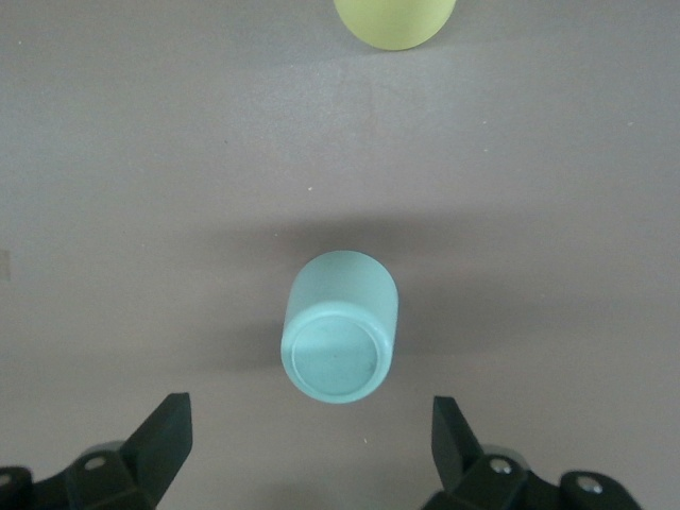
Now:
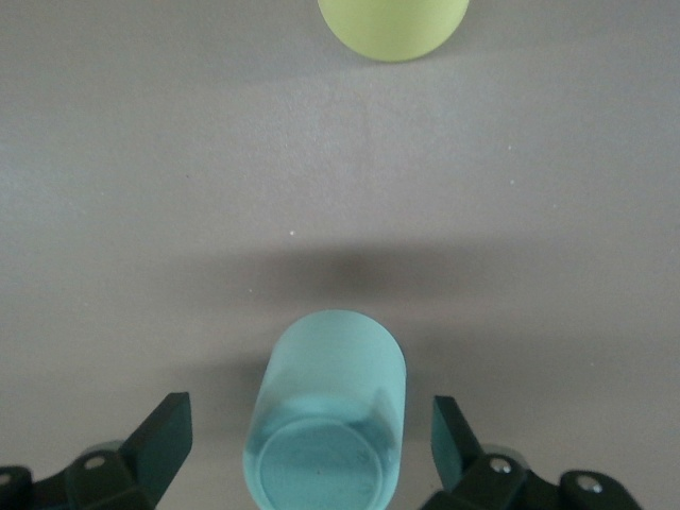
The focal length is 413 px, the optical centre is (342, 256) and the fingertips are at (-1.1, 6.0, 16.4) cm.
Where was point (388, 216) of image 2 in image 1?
[387, 176]
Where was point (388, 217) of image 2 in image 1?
[387, 177]
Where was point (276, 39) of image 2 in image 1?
[299, 29]
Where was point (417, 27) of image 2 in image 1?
[413, 20]
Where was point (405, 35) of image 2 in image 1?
[403, 27]
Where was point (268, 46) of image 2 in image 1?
[292, 34]
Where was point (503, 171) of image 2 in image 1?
[478, 141]
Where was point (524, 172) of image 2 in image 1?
[495, 142]
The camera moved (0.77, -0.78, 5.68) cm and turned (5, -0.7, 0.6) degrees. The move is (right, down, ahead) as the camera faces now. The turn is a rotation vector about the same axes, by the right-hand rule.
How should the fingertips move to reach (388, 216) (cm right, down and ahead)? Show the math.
Match in image 1: (387, 176)
Lens distortion: small
With the camera's turn undone = (387, 176) rotated by (-5, 0.7, -0.6) degrees = (391, 212)
Disparity in y = 212 - 216 = -4 px, too small to triangulate
Depth: about 21.0 cm
Right of the camera = (x - centre x) * depth / focal length = (388 - 342) * 21.0 / 413 = 2.3 cm
Down from the camera = (y - centre y) * depth / focal length = (216 - 256) * 21.0 / 413 = -2.0 cm
From the fingertips = (right, down, depth) - fingertips = (2.3, -2.0, 21.0) - (-1.1, 6.0, 16.4) = (3.4, -8.0, 4.6) cm
Is that point where the fingertips would close? no
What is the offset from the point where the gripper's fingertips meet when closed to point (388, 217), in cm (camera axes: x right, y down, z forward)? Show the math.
Match in image 1: (387, 177)
Lens distortion: small
With the camera's turn undone = (387, 177) rotated by (-5, 0.7, -0.6) degrees = (391, 213)
Disparity in y = 213 - 217 = -4 px, too small to triangulate
Depth: about 21.0 cm
Right of the camera = (x - centre x) * depth / focal length = (388 - 342) * 21.0 / 413 = 2.3 cm
Down from the camera = (y - centre y) * depth / focal length = (217 - 256) * 21.0 / 413 = -2.0 cm
From the fingertips = (right, down, depth) - fingertips = (2.3, -2.0, 21.0) - (-1.1, 6.0, 16.4) = (3.4, -8.0, 4.6) cm
Is that point where the fingertips would close? no
